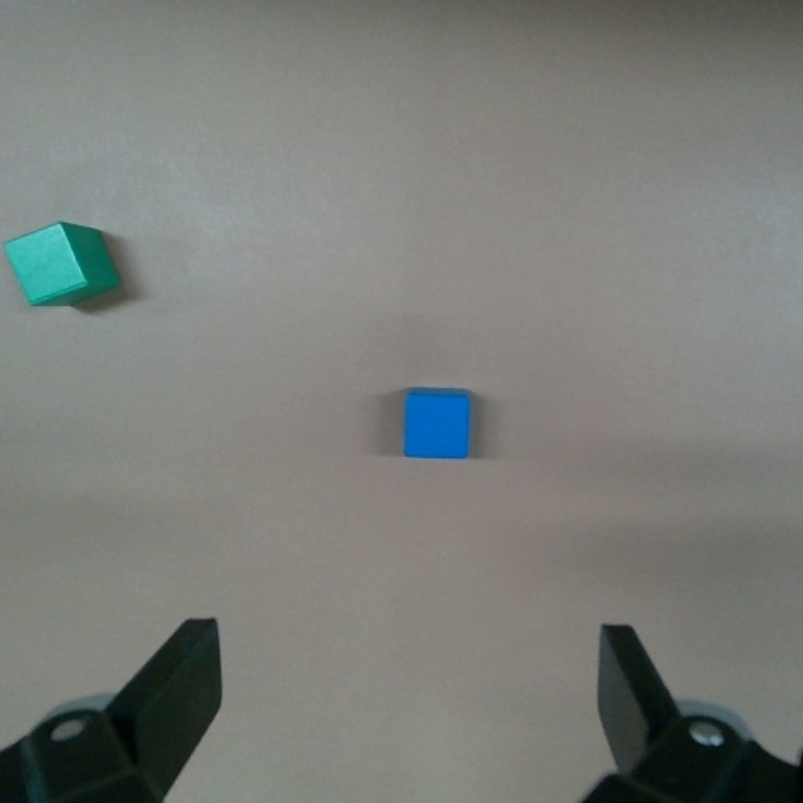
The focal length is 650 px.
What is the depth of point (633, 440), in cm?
54.9
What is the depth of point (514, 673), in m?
0.583
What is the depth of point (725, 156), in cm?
51.3
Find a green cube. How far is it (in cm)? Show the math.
Position in the image: (62, 266)
Edge pixels: (47, 225), (77, 304)
Span in pixels = sqrt((77 - 47)**2 + (304 - 225)**2) = 85 px
Real span ~ 6.1 cm
Distance from the camera = focal length * real span / span in pixels = 650 * 6.1 / 85 = 46.6 cm
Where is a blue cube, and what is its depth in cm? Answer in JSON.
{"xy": [435, 424], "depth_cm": 49.6}
